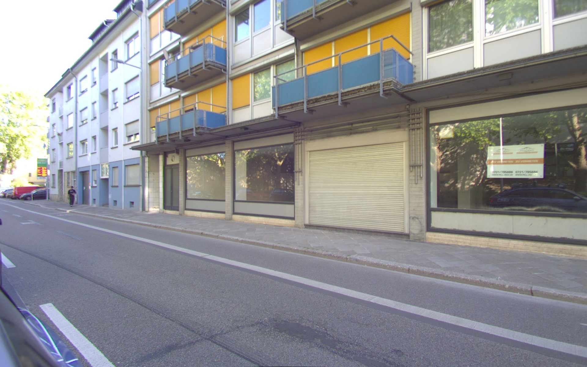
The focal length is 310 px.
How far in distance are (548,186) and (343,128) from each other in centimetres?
1484

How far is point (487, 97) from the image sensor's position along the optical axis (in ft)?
23.0

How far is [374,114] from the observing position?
867 centimetres

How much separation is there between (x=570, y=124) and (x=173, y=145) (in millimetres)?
15234

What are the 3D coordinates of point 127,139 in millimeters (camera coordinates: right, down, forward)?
(-11147, -2899, 21124)

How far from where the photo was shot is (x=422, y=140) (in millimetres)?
7806

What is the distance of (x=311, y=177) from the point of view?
34.0 feet

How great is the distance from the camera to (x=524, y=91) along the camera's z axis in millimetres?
6547

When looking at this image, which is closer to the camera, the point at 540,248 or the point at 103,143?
the point at 540,248

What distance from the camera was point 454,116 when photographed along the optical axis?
7.42 meters

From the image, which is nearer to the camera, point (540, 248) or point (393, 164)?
point (540, 248)

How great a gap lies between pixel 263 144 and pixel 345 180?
3.97 metres

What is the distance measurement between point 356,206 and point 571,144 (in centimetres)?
918

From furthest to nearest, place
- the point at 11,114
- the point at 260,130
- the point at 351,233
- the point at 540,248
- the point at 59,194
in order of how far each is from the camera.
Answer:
1. the point at 11,114
2. the point at 59,194
3. the point at 260,130
4. the point at 351,233
5. the point at 540,248

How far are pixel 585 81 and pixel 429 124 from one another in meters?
2.90

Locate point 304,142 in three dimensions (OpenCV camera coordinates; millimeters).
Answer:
(529, -1317, 10456)

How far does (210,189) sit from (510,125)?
44.8 ft

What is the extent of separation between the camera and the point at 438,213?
764 centimetres

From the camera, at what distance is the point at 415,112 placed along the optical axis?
25.9 feet

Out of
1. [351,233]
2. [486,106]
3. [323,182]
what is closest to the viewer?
[486,106]

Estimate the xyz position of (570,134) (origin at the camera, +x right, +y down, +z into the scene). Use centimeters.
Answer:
(857, -142, 931)

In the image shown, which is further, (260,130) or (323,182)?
(260,130)

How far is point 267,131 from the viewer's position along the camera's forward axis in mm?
11499
